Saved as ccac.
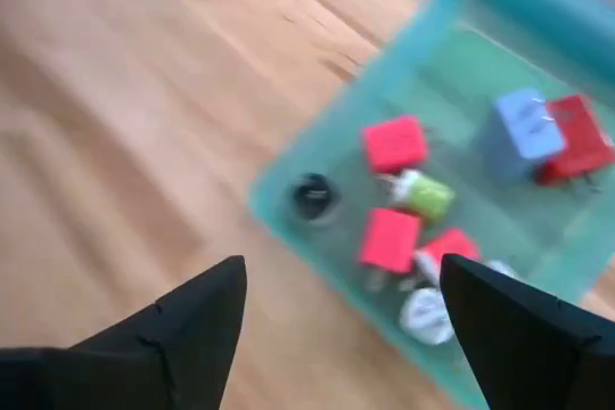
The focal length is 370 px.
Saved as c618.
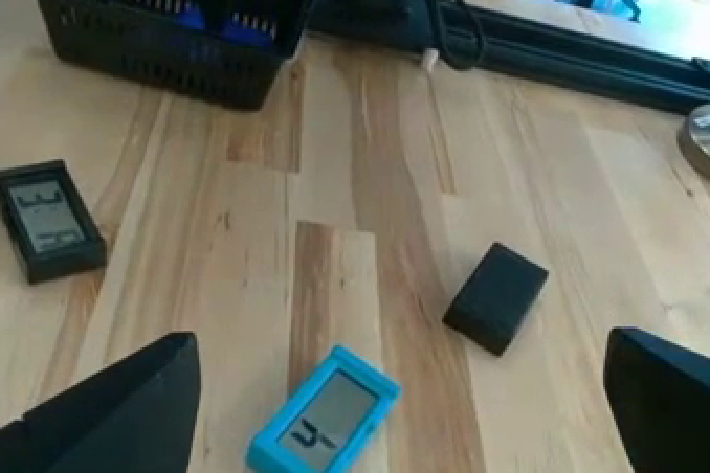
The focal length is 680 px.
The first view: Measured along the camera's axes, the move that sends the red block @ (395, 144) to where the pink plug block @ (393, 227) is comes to 3 millimetres to the left, 56 millimetres down and 8 millimetres back.
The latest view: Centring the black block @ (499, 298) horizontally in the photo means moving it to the left.
